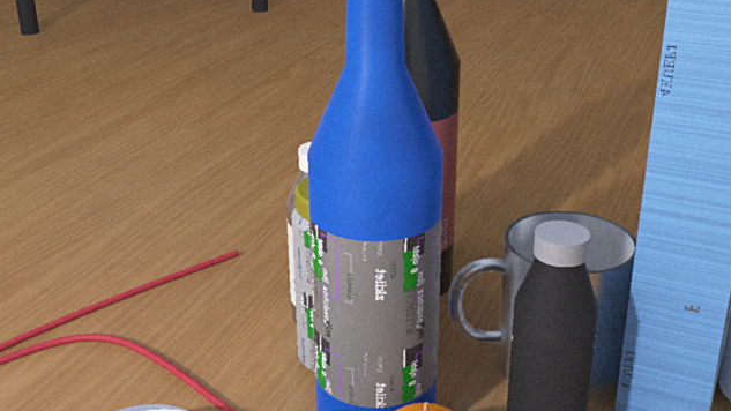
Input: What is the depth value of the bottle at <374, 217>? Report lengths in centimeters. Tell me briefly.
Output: About 47.7 centimeters from the camera.
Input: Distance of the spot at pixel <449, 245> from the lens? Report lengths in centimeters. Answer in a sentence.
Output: I'd estimate 70.6 centimeters.
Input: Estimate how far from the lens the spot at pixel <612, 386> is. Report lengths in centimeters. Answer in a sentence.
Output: It's roughly 60.4 centimeters from the lens.
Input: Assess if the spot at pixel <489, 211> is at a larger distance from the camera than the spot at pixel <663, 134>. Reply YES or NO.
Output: YES
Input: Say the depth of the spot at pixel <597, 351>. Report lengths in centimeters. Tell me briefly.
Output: About 58.1 centimeters from the camera.
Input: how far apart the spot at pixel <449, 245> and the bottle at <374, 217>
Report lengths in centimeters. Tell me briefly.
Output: Estimated: 23.9 centimeters.
